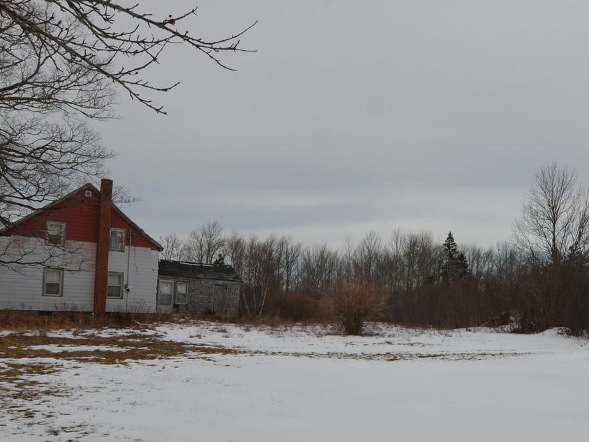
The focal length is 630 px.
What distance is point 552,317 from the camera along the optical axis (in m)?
28.5

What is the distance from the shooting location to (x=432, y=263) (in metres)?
67.8

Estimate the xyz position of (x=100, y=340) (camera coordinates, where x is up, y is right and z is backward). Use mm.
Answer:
(-3112, -4813, -17271)

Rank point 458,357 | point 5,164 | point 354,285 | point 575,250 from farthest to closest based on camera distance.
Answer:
point 575,250
point 354,285
point 458,357
point 5,164

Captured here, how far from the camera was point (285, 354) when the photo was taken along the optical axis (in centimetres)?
1532

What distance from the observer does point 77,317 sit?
26.5 m

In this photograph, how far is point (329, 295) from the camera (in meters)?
25.1

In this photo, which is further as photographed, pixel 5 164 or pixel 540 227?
pixel 540 227

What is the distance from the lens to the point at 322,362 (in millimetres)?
13345

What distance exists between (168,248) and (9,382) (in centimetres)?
6929

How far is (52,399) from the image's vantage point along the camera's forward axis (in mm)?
7717

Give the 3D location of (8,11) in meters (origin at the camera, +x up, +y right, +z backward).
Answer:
(0.73, -0.98, -2.58)

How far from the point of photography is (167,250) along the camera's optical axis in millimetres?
76563

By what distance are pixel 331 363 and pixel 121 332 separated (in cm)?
1048

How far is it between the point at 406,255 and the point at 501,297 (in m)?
33.4

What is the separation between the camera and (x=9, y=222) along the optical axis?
4.20m

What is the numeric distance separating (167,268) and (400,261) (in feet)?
110

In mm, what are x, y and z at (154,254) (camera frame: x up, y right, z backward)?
(-1679, -6315, -31482)

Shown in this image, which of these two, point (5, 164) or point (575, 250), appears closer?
point (5, 164)

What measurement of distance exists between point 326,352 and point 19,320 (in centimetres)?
1050

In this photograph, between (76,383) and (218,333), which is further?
(218,333)

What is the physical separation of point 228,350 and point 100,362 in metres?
4.93

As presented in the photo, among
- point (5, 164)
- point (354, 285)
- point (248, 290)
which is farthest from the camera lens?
point (248, 290)
